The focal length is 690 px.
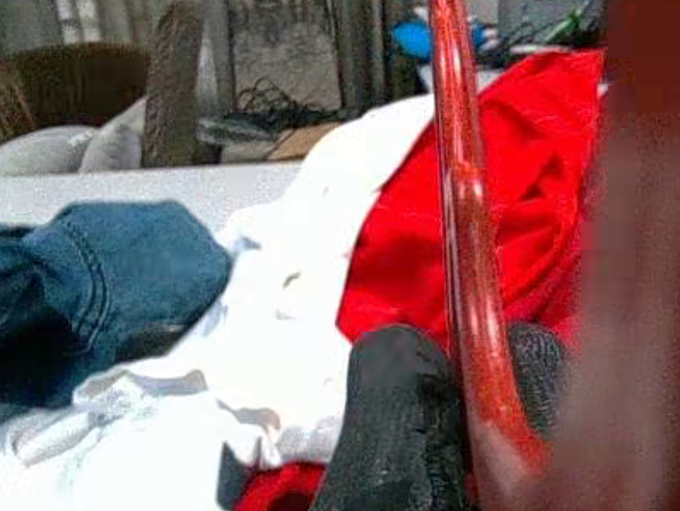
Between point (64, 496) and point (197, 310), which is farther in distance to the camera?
point (197, 310)

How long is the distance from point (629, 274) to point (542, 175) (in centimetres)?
32.8

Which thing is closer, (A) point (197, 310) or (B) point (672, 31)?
(B) point (672, 31)

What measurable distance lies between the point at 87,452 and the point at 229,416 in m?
0.070

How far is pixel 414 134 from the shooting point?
42.4 centimetres

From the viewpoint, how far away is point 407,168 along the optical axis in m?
0.404

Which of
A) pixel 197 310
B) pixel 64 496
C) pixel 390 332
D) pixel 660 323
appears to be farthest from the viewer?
pixel 197 310

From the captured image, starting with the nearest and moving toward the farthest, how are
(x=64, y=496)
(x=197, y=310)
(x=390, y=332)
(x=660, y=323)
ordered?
(x=660, y=323) < (x=390, y=332) < (x=64, y=496) < (x=197, y=310)

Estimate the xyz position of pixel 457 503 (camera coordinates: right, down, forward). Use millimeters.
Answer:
(11, 23, 61)

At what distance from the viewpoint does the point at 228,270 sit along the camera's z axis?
436 millimetres

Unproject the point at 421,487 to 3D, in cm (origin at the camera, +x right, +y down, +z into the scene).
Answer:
(0.8, 2.1, 6.2)

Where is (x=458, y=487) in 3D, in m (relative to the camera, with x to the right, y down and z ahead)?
(0.011, 0.022, 0.063)

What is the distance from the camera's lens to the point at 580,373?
6.0 cm

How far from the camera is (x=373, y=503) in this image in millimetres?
61

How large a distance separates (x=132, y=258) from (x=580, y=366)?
0.324m

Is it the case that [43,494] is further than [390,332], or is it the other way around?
[43,494]

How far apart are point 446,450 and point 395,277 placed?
0.269 meters

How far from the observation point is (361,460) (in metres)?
0.067

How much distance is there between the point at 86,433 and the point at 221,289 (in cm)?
11.9

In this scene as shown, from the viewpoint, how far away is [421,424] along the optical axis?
0.227 ft

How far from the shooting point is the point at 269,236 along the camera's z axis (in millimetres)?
401

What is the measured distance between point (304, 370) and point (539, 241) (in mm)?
127

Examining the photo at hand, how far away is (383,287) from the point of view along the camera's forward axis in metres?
0.335
